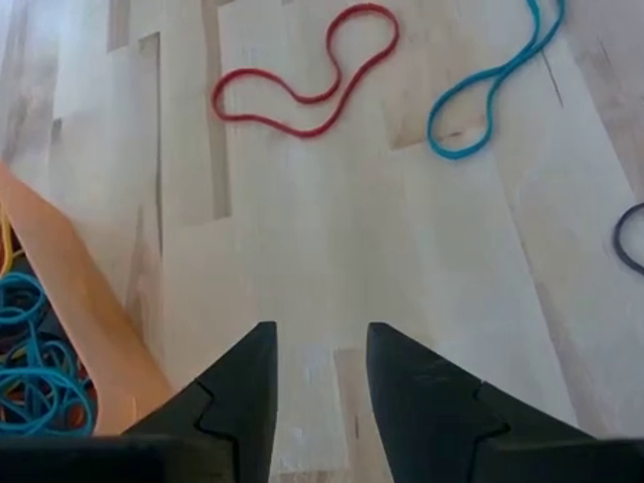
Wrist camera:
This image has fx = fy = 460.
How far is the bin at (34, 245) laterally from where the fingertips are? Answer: left 121 millimeters
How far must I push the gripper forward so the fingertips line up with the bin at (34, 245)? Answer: about 100 millimeters
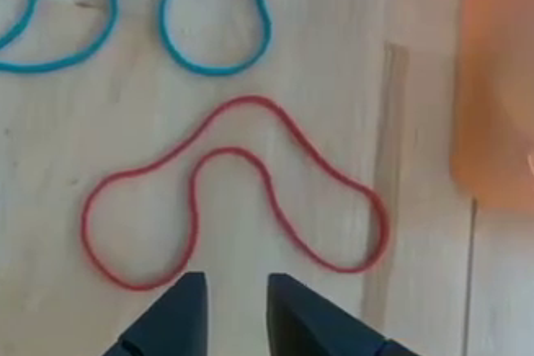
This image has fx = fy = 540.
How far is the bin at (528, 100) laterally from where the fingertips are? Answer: right 95 millimeters
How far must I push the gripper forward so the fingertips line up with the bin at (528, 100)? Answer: about 76 millimeters
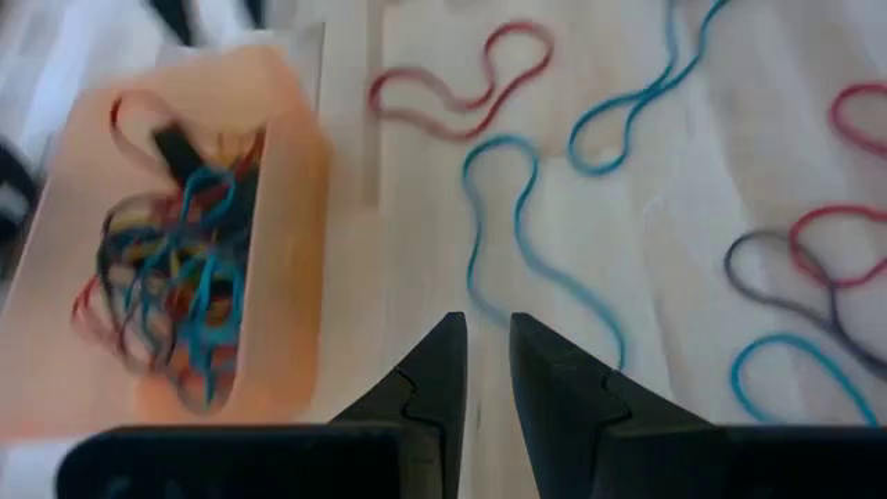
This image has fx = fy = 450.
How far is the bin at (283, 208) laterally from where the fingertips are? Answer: left 86 millimeters
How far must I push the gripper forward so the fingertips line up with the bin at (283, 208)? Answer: about 105 millimeters
